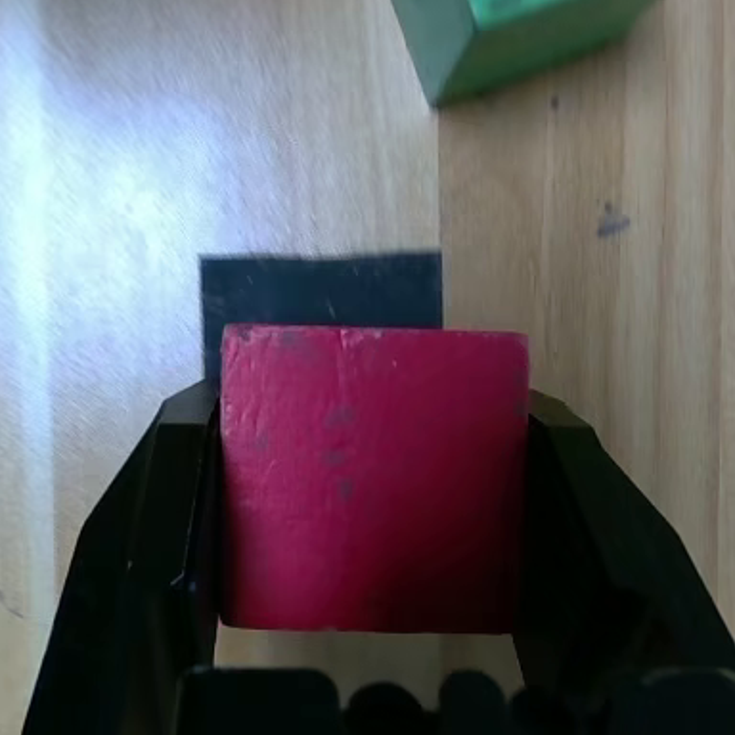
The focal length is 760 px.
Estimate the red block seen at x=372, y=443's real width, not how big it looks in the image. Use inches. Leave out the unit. 1.6
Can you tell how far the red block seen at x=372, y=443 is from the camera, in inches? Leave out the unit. 4.1
